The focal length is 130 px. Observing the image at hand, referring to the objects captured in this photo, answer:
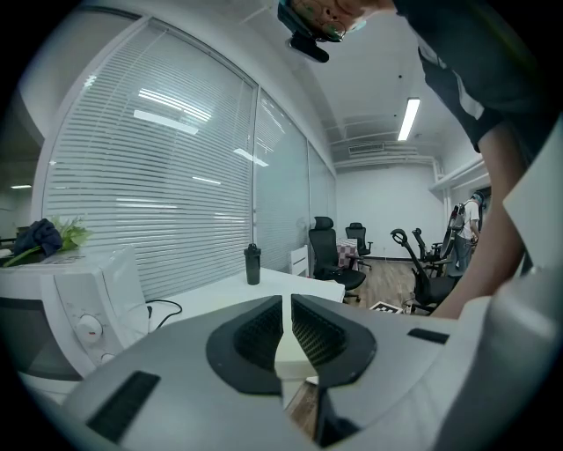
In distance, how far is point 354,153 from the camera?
305.8 centimetres

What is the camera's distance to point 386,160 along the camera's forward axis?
9.013 feet

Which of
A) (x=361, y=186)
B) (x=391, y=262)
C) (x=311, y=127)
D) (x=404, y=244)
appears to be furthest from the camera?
(x=361, y=186)

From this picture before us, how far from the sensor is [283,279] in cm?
72.4

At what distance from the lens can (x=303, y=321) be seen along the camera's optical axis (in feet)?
0.28

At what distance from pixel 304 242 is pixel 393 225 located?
9.462 feet

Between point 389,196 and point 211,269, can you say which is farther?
point 389,196

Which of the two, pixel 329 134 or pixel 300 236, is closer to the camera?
pixel 300 236

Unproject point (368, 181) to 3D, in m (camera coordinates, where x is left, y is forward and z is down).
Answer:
(-2.361, 3.209, -1.285)

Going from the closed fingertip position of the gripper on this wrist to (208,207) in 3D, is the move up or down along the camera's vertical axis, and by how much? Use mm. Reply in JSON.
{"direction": "up", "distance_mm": 159}

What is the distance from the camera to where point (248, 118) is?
2.818ft

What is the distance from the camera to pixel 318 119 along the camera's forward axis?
2.35 metres

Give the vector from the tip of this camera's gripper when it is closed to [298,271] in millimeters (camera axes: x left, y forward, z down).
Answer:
(-135, 1069, 357)

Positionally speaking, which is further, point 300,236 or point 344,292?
point 300,236

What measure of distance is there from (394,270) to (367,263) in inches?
27.96

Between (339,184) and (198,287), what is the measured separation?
3.97 meters

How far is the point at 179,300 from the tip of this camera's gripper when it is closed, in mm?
602

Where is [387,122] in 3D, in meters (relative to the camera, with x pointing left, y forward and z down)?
(-2.362, 2.059, -2.365)

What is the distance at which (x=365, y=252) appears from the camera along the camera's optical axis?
8.405 ft

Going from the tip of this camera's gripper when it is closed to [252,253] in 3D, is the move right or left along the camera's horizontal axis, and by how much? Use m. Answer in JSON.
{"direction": "left", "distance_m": 0.156}

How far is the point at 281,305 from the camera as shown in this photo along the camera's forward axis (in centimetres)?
9.9

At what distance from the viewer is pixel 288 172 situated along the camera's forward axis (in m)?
1.34

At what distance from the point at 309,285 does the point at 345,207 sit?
133.28 inches

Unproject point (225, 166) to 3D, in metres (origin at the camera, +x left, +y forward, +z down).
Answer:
(0.351, 0.731, -0.374)

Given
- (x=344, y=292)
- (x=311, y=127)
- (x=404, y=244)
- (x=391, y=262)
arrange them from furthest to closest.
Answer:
(x=391, y=262) > (x=311, y=127) > (x=404, y=244) > (x=344, y=292)

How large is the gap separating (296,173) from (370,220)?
9.212ft

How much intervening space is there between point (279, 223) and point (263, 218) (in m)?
0.22
